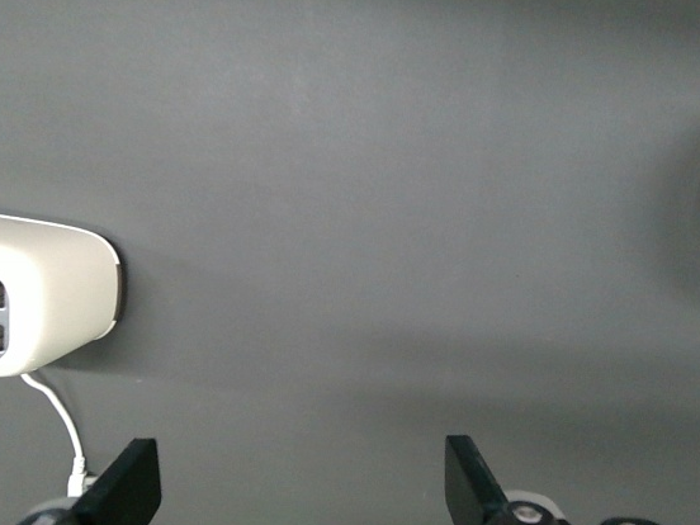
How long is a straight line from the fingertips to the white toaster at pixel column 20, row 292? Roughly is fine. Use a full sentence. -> From the end effector fingertips to the white toaster at pixel column 20, row 292 it is 15 inches.
